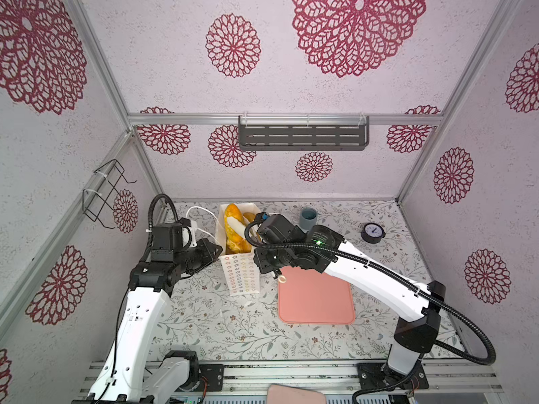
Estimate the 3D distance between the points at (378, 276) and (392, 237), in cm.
73.3
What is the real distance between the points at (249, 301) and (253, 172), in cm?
57.5
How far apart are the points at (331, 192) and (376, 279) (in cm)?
87.1
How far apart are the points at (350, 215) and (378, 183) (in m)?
0.226
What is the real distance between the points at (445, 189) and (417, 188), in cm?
18.7
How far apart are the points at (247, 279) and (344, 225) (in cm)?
53.8
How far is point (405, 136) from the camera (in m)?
1.035
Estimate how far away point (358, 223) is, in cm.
115.8
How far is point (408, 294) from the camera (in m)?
0.440
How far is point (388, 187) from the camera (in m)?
1.245
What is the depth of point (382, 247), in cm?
106.6
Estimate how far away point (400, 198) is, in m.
1.259
